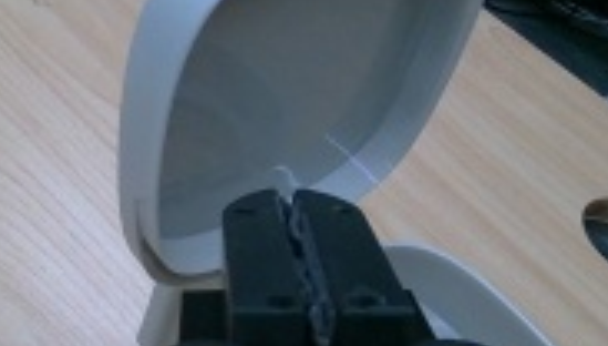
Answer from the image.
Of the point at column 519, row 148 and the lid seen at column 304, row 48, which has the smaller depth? The lid seen at column 304, row 48.
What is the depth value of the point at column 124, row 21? 14.0 in.
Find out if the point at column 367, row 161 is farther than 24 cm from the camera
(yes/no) No.
